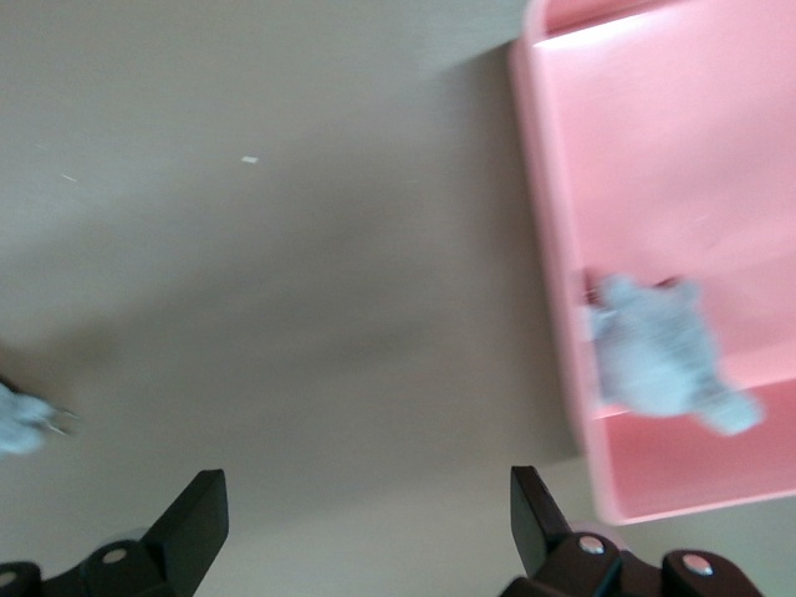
If the photo were mistakenly rotated 180 degrees and then flipped top-to-bottom, which side of centre would the pink bin at (656, 106) be on, right or left? Left.
With the camera held level facing north, which way from centre lies the pink bin at (656, 106), east or west? East.
